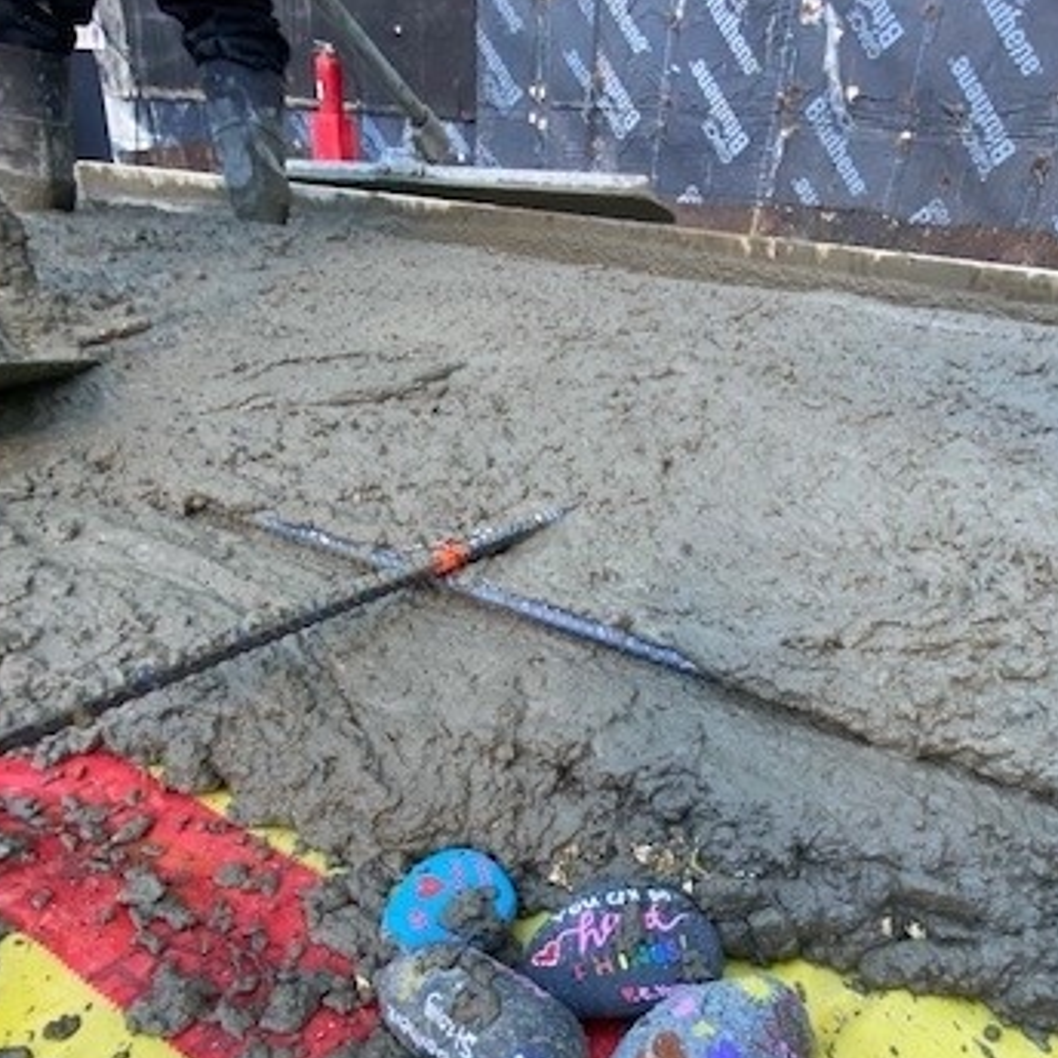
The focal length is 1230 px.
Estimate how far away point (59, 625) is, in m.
0.932
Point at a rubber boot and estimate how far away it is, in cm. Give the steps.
Location: (23, 124)
Endpoints: (1, 44), (47, 210)
Size in the image = √((47 - 1)² + (210 - 44)²) = 172 px
Physical size ≈ 23.5 cm
Depth = focal length · physical size / size in the image = 1230 · 23.5 / 172 = 168.1 cm
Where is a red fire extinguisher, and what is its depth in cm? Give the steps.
Location: (330, 112)
Endpoints: (324, 44), (336, 161)
Size in the image = √((336 - 324)² + (161 - 44)²) = 118 px
Physical size ≈ 27.8 cm
Depth = focal length · physical size / size in the image = 1230 · 27.8 / 118 = 289.8 cm
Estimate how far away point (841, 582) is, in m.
0.936
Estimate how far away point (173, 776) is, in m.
0.817
